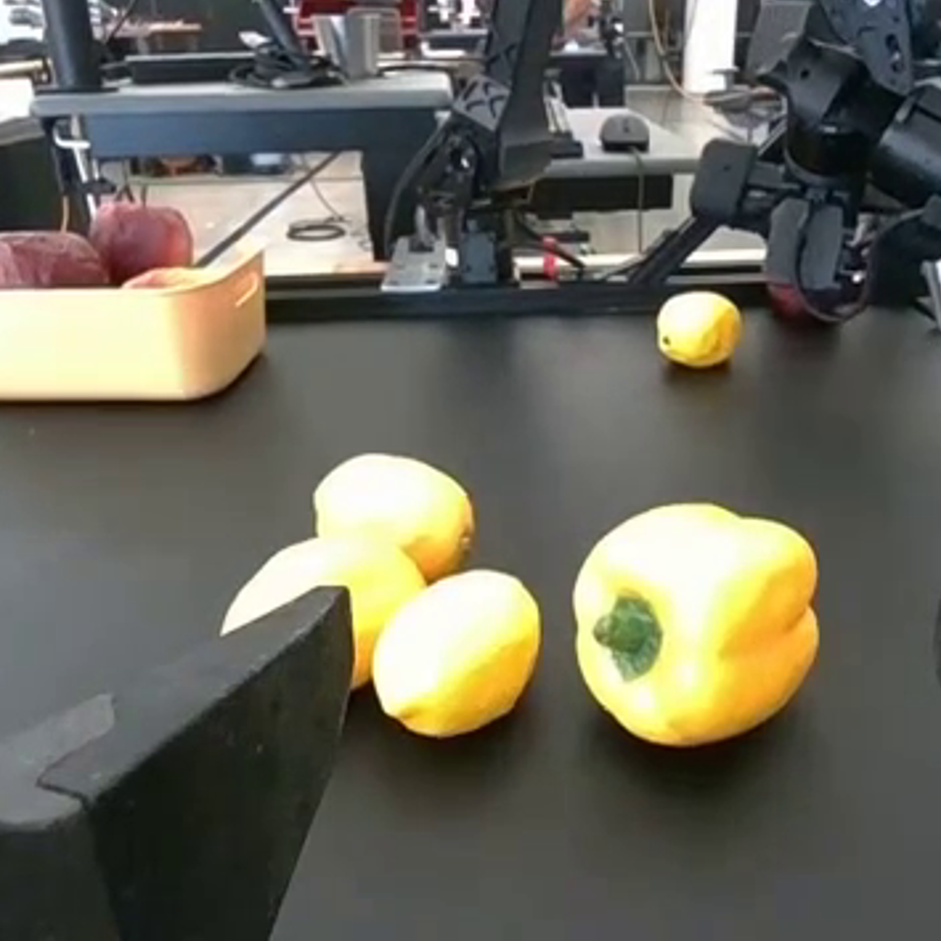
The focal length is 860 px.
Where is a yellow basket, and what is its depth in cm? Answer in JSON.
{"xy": [62, 343], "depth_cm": 53.5}
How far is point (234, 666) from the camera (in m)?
0.08
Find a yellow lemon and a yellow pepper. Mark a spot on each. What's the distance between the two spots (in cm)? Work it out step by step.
Yellow lemon: pixel (462, 637), depth ≈ 28.8 cm
Yellow pepper: pixel (698, 581), depth ≈ 27.9 cm
Difference in the image plane ≈ 8.0 cm
Depth difference = 28.8 - 27.9 = 0.9 cm
Straight-line distance = √(difference in the image plane² + depth difference²) = √(8.0² + 0.9²) = 8.1 cm
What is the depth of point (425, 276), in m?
0.73
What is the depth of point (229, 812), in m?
0.07
